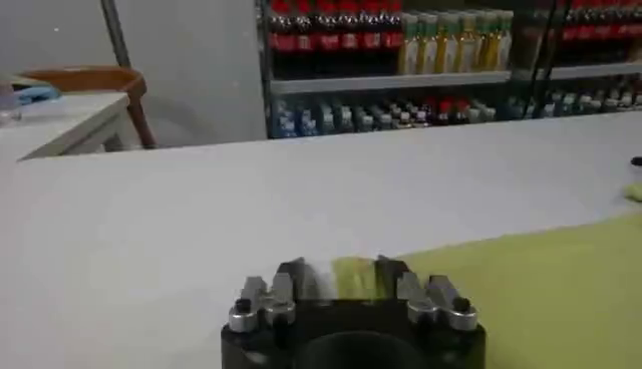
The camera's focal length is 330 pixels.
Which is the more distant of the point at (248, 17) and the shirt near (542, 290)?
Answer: The point at (248, 17)
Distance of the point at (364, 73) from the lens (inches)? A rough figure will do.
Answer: 45 inches
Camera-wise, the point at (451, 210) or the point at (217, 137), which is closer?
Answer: The point at (451, 210)
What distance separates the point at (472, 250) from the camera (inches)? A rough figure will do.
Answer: 9 inches
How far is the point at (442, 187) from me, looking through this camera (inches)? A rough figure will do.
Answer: 13 inches
